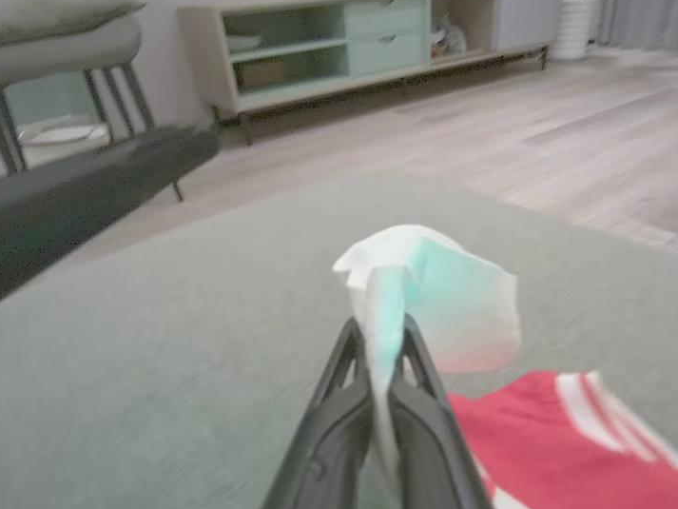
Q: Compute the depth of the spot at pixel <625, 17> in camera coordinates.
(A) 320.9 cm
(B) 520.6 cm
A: (A)
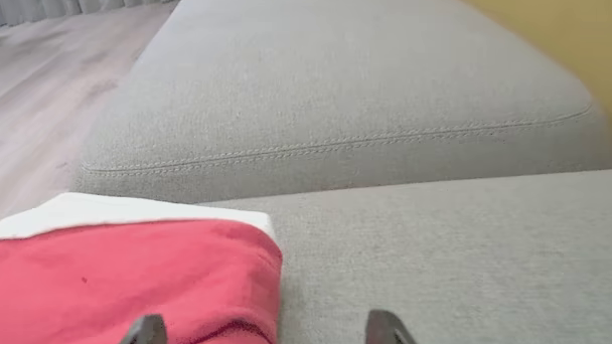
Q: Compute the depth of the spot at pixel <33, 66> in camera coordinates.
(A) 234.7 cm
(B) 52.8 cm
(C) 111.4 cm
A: (A)
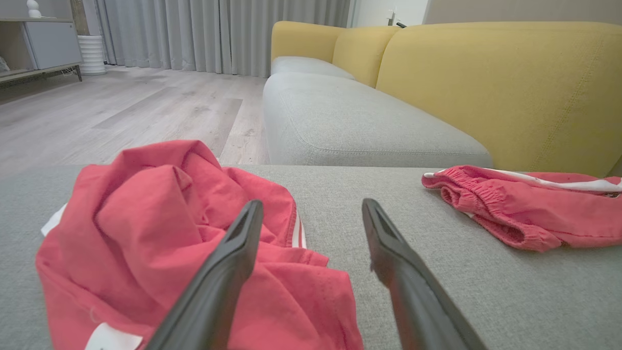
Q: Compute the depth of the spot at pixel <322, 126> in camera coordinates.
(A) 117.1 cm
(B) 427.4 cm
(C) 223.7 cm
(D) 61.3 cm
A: (D)
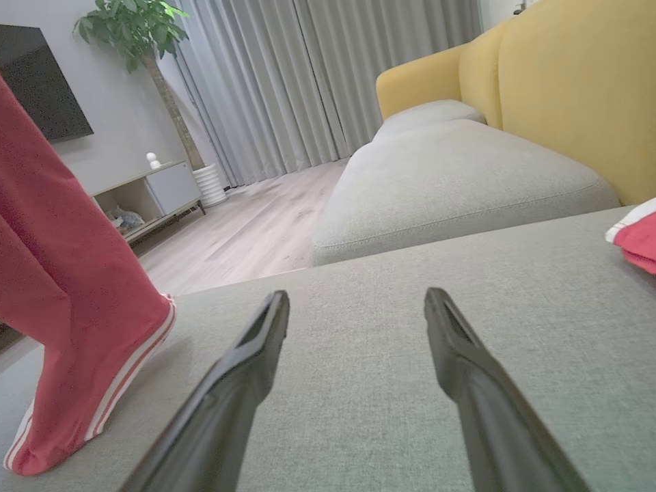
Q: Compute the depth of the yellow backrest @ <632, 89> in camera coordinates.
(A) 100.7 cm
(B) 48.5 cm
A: (B)
